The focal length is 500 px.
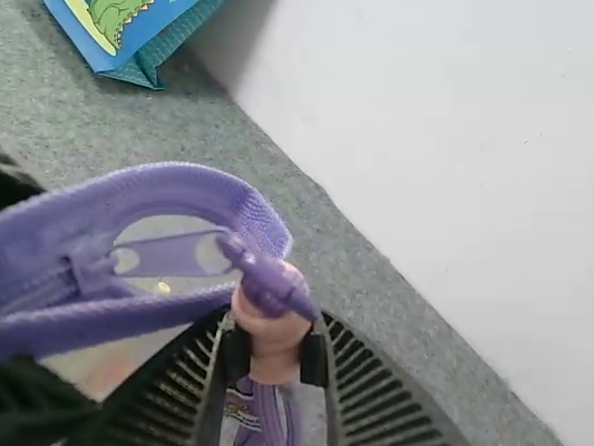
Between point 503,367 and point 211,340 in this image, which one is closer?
point 211,340

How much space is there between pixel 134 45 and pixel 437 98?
0.30m

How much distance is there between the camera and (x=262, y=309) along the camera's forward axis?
0.11 metres

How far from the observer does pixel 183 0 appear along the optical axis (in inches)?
19.84

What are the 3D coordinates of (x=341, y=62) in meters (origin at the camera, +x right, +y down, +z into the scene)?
(0.047, -0.168, 0.528)

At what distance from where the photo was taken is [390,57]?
491 millimetres

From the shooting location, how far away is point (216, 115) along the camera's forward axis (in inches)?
22.54

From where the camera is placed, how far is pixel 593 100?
15.38 inches

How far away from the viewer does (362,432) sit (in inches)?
3.34

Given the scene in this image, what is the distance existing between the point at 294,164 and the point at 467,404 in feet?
1.00

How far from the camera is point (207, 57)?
64.9 cm

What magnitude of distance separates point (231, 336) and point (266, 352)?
1.2cm

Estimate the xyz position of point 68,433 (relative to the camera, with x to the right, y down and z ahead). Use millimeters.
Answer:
(-36, 34, 81)

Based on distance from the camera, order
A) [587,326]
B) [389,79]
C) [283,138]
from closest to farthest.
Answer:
[587,326], [389,79], [283,138]

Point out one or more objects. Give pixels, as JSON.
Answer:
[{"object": "clear wall", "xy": [468, 156]}]

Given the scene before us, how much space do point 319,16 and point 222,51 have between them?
0.15 metres

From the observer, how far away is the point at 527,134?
0.43 metres

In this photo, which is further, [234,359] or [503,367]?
[503,367]
